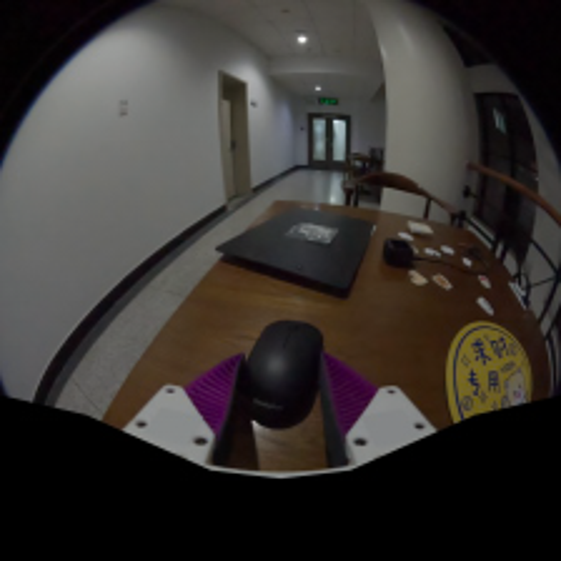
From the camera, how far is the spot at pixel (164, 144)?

Its depth is about 1.49 m.

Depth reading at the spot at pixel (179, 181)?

Roughly 1.87 m.

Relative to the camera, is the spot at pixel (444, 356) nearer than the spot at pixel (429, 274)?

yes

